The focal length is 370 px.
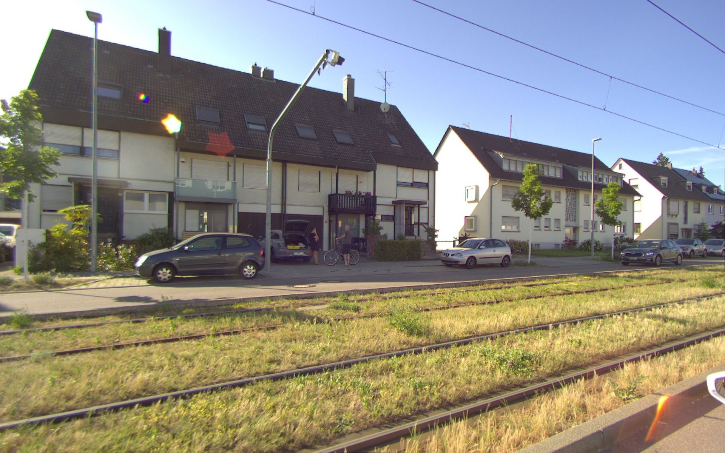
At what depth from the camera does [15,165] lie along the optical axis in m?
9.47

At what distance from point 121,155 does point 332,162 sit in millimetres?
11500

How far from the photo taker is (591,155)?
4691 cm

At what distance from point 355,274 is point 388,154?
14.8 meters

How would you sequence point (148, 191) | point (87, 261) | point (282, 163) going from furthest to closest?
1. point (282, 163)
2. point (148, 191)
3. point (87, 261)

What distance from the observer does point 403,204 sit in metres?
27.6

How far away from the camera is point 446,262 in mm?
18709

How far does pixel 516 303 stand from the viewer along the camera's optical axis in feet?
24.5

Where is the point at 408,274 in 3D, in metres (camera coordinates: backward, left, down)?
(-13.35, -1.54, 1.55)

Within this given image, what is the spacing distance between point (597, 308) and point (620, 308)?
0.38 meters

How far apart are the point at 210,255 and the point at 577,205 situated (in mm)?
38113

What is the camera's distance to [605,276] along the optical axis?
40.4 ft

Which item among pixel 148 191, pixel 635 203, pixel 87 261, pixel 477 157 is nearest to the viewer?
pixel 87 261

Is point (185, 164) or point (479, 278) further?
point (185, 164)

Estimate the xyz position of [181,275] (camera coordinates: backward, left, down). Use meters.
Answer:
(-11.85, 5.86, 1.42)

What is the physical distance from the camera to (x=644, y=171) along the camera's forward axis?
50.1m

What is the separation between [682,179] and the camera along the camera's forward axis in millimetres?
51805

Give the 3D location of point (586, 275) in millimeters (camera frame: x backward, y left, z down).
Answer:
(-12762, -7579, 1526)

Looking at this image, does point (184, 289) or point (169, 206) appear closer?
point (184, 289)

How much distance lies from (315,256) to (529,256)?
45.0ft

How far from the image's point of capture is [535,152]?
39524 mm

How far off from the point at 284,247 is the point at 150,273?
622 cm

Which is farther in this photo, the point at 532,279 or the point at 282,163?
the point at 282,163
